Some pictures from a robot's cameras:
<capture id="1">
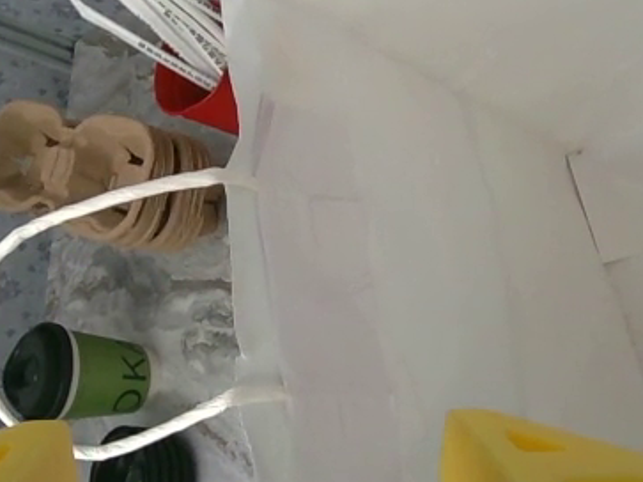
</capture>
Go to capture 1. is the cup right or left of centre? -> left
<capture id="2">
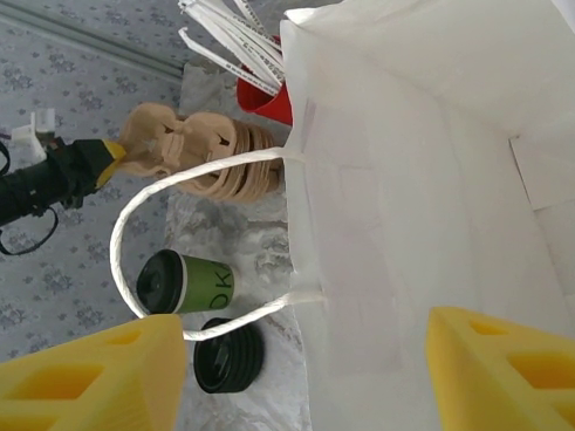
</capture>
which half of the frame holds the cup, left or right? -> left
